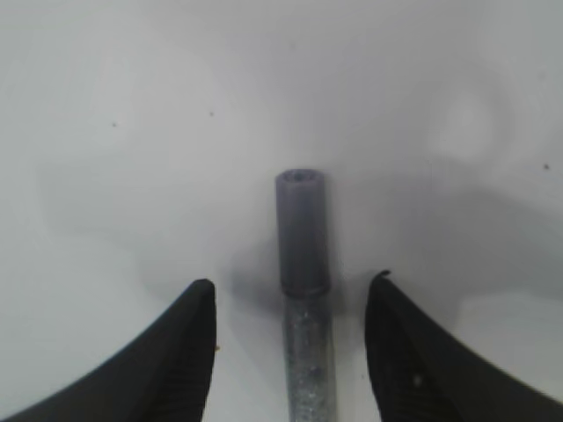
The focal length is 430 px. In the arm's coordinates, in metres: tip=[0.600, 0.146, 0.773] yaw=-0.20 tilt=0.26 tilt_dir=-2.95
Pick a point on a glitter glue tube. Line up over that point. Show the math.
Glitter glue tube: pixel (303, 291)
Where the gripper would land: (289, 310)
Error right in the picture ≈ 0.004 m
Error up in the picture ≈ 0.010 m
Picture right, in the arm's axes = (cos(yaw), sin(yaw)) = (cos(-0.20), sin(-0.20)) = (0.980, -0.199)
Picture up, in the arm's axes = (-sin(yaw), cos(yaw)) = (0.199, 0.980)
Move = error right · picture right + error up · picture up = 0.004 · (0.980, -0.199) + 0.010 · (0.199, 0.980) = (0.006, 0.009) m
New position = tip + move = (0.600, 0.146) + (0.006, 0.009) = (0.606, 0.155) m
Length of the move = √(0.006² + 0.009²) = 0.011 m
Lined up before moving (within 0.02 m)? 0.011 < 0.02, so yes
